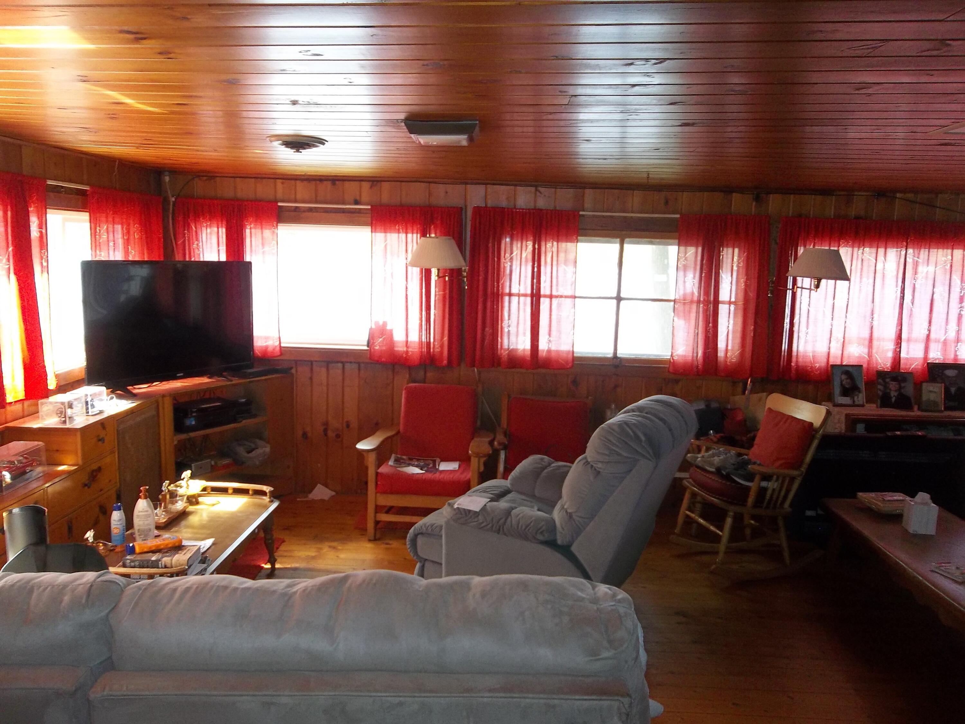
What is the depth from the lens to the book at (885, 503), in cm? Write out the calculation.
Opposite edges: (857, 498), (907, 498)
Physical size across the view ≈ 26.0 cm
Size in pixels = 907 − 857 = 50 px
Focal length ≈ 750 px
Distance = focal length × physical size ÷ size in pixels = 750 × 26.0 ÷ 50 = 390.0 cm
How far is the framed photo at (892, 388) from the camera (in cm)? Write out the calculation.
Opposite edges: (894, 371), (894, 408)
Physical size across the view ≈ 23.7 cm
Size in pixels = 408 − 371 = 37 px
Distance = focal length × physical size ÷ size in pixels = 750 × 23.7 ÷ 37 = 480.4 cm
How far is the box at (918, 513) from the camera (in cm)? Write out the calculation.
Opposite edges: (920, 492), (920, 534)
Physical size across the view ≈ 18.9 cm
Size in pixels = 534 − 492 = 42 px
Distance = focal length × physical size ÷ size in pixels = 750 × 18.9 ÷ 42 = 337.5 cm
